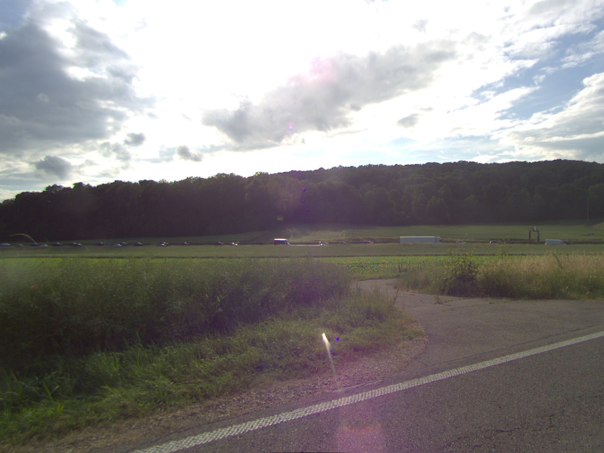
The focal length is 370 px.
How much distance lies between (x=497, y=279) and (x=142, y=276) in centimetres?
1035

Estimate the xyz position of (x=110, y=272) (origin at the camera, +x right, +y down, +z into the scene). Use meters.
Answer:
(-2.54, 0.59, 5.00)

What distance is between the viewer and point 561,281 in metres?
10.3

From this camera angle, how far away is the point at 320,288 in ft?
27.1

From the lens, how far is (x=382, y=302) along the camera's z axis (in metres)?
7.44

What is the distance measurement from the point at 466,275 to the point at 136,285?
428 inches

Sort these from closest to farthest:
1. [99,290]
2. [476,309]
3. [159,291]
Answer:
[99,290] → [159,291] → [476,309]

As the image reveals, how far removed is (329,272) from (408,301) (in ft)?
7.37

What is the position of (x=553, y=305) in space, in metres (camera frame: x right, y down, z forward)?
(5.39, 1.64, 7.83)

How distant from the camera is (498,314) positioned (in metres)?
7.02

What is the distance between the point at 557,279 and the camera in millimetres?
10927

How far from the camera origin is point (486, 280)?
11.7 m

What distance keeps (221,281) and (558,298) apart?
26.8ft

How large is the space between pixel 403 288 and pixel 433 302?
4.32m

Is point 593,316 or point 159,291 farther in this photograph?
point 593,316

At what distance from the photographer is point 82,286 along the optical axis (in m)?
4.44

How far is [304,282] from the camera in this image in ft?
26.3

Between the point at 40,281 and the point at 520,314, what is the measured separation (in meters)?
7.74

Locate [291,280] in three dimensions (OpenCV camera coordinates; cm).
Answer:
(-20, 103, 745)

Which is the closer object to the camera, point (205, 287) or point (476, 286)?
point (205, 287)

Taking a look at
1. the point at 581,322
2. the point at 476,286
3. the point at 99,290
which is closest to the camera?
the point at 99,290

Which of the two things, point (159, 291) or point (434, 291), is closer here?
point (159, 291)

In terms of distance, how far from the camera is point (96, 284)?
4665mm
